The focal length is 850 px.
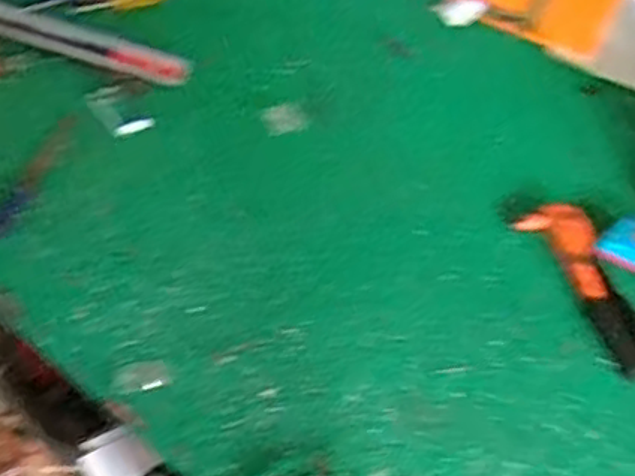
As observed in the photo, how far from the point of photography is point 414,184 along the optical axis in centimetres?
107.1

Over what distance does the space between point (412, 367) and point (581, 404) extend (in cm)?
18.0

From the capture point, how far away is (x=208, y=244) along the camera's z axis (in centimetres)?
100.3

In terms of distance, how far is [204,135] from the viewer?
3.674 ft

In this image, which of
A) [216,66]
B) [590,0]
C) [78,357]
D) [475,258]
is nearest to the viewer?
[78,357]

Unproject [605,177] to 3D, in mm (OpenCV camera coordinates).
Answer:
(384, -78, 1170)

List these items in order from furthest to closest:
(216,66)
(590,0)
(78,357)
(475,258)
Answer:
(590,0)
(216,66)
(475,258)
(78,357)

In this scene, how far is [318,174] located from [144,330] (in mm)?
332

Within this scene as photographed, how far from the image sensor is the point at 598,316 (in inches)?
38.31

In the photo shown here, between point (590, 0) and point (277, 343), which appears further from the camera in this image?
point (590, 0)

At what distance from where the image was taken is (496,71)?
1.269 meters

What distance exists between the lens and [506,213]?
1.058 m

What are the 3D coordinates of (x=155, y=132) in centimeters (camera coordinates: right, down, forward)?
(-20.9, -13.3, 110.7)

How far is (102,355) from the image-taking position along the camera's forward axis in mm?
858

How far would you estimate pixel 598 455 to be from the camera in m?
0.856

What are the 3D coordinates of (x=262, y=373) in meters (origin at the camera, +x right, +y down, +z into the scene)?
(-0.057, 0.140, 0.866)

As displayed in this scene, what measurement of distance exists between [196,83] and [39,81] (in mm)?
205

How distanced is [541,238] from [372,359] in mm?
280

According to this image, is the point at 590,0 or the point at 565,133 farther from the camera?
the point at 590,0

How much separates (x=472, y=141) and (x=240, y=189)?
32.9 centimetres

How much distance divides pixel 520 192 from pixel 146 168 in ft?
1.530

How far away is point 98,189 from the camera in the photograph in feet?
3.358
